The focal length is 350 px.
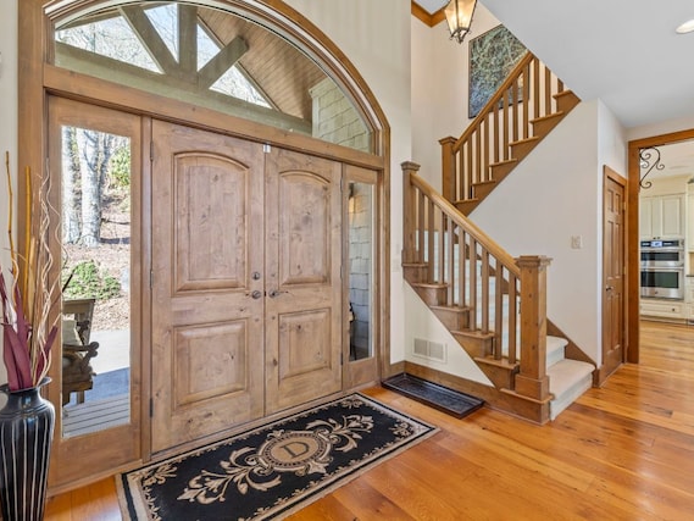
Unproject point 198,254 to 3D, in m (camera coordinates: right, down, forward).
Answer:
(-0.94, -0.04, 2.28)

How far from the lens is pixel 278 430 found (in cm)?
244

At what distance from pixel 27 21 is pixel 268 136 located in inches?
49.8

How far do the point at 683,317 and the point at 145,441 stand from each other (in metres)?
7.90

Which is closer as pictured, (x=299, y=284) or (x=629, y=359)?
(x=299, y=284)

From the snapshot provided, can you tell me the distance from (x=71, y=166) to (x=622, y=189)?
4.97m

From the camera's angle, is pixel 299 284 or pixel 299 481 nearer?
pixel 299 481

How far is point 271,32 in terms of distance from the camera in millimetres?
2660

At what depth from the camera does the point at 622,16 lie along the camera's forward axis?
2142 mm

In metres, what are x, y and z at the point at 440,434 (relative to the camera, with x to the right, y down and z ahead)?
(0.64, 1.17, 2.35)

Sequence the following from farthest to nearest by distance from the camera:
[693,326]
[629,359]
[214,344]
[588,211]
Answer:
[693,326]
[629,359]
[588,211]
[214,344]

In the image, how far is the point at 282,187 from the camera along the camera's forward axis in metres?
2.65

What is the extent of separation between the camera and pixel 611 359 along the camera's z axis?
139 inches

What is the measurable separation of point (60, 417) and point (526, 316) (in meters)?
2.89

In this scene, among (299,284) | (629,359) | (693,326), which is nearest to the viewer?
(299,284)

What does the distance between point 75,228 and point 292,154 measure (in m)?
1.43

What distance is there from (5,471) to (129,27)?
2319mm

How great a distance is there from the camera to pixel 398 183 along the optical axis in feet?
11.3

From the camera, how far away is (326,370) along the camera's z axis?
116 inches

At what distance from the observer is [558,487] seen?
1.80m

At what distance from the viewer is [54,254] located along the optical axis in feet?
6.11

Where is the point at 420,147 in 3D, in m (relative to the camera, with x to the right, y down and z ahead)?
(1.17, -1.81, 5.56)

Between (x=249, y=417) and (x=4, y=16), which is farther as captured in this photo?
(x=249, y=417)
